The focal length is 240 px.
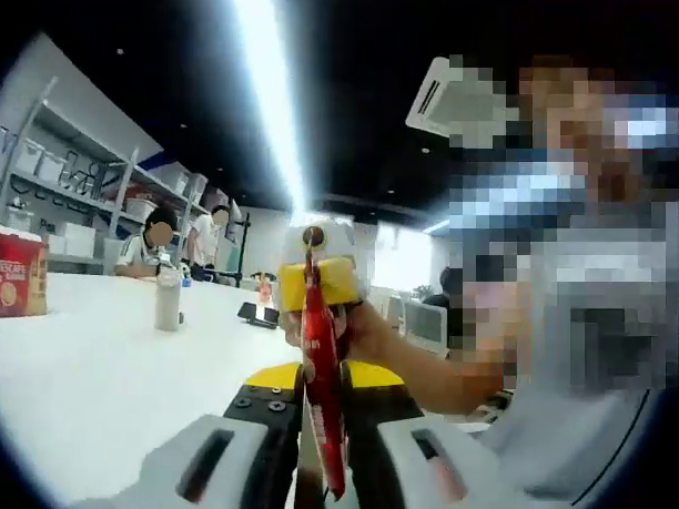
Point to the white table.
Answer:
[94,375]

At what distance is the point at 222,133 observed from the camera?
2717 millimetres

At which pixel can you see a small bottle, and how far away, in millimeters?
(169,298), 494 millimeters

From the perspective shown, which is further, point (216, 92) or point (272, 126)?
point (272, 126)

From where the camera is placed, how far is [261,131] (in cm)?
274.5

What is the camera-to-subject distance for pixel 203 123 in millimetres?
2411

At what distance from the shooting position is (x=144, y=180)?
2.16 metres

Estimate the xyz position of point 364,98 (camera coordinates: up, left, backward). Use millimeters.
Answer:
(1621, -275, -2033)

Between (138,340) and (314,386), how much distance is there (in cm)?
53.1

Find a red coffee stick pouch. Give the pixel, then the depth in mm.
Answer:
[321, 369], 89 mm

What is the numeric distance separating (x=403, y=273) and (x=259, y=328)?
4548mm

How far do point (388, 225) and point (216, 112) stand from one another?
4.17 m

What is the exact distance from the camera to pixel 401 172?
11.451 feet

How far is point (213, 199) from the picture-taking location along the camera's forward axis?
420.3 centimetres

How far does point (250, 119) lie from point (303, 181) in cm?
180.3

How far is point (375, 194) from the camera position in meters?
4.40

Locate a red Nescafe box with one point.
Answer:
(11, 277)

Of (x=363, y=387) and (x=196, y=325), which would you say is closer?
(x=363, y=387)

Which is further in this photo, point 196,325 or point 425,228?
point 425,228

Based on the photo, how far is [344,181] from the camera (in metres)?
4.07

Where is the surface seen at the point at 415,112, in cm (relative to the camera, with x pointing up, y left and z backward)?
(131.4, -71.8, -180.6)
